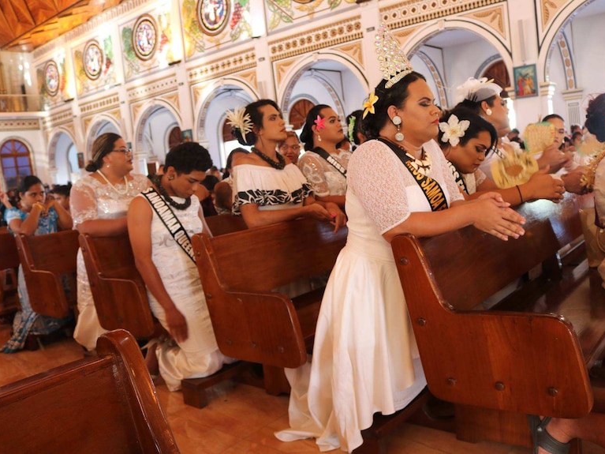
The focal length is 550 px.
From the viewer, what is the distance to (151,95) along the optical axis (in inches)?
565

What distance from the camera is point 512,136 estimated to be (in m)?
7.70

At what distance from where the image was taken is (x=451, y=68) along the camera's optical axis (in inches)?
568

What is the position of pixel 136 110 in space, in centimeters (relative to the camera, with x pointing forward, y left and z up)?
(1497, 446, 312)

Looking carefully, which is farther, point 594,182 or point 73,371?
point 594,182

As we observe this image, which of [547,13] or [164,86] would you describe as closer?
[547,13]

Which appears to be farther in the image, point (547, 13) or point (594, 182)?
point (547, 13)

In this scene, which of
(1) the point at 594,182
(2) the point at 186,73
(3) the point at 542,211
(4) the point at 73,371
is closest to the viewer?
(4) the point at 73,371

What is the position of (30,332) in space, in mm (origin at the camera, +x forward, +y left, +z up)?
(4671, 2278, -885)

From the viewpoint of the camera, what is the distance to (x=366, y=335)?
87.7 inches

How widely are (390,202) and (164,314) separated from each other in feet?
6.12

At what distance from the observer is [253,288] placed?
9.71 ft

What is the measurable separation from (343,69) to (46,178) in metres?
11.8

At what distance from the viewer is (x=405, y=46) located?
9535 mm

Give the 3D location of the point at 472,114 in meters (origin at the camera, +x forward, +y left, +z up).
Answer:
(2.84, -0.88, 0.58)

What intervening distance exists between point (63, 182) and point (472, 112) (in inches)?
810

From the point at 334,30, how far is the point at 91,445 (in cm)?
1020

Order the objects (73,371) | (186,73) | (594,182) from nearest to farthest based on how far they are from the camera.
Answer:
(73,371), (594,182), (186,73)

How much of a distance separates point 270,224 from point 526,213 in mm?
1357

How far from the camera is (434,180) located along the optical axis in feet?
7.31

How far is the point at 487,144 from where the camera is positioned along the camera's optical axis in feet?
9.21

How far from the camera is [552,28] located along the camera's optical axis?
8104 mm

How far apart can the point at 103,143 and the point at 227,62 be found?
29.7 ft
